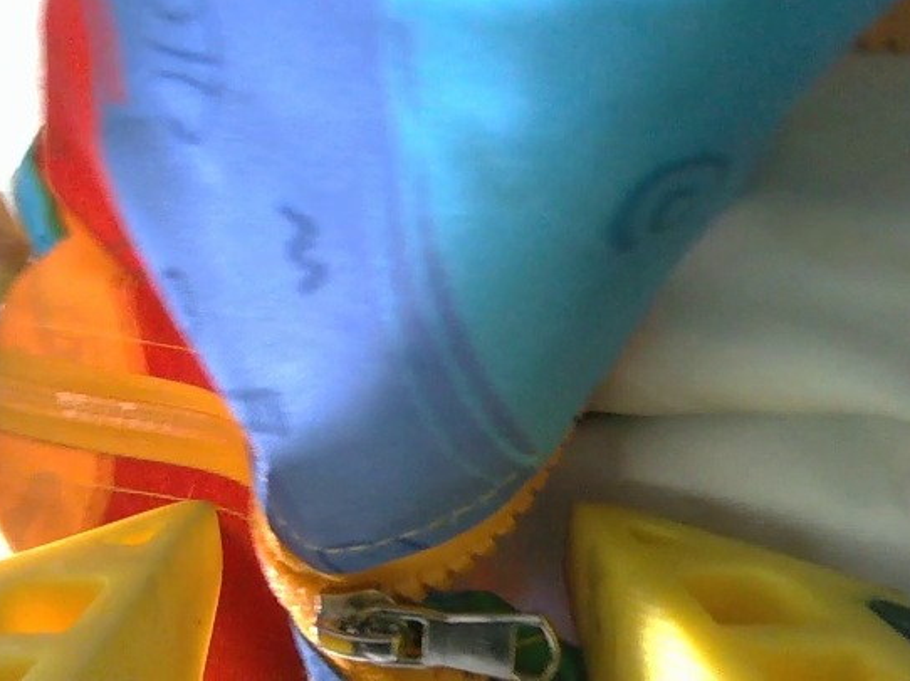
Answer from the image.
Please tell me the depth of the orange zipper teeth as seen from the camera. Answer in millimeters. 83 mm
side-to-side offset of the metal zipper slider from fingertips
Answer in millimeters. right by 4 mm
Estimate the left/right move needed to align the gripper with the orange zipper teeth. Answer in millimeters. right by 10 mm
